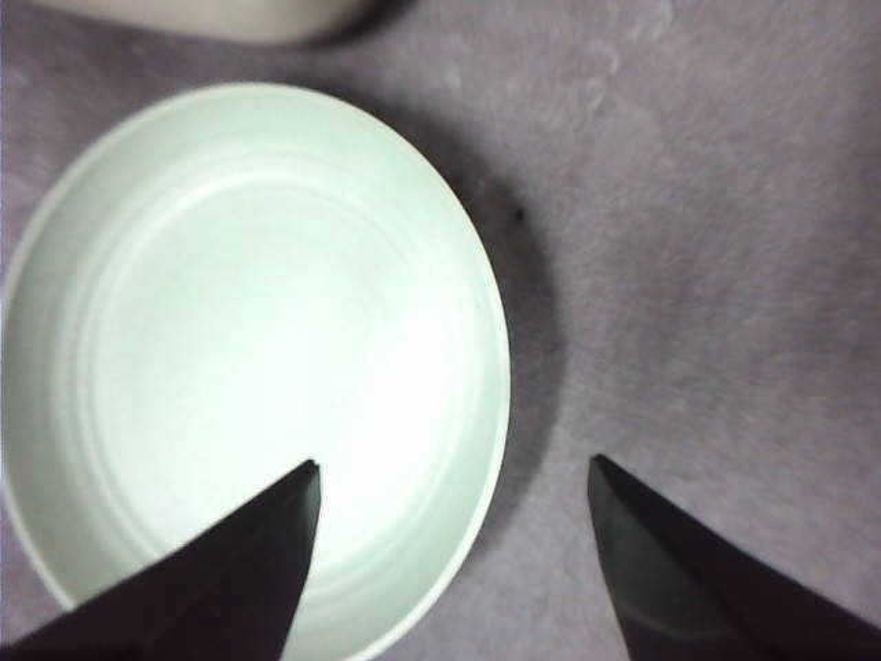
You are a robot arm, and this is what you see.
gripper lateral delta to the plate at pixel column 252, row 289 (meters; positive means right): -0.07
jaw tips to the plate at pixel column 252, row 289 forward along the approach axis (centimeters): 12
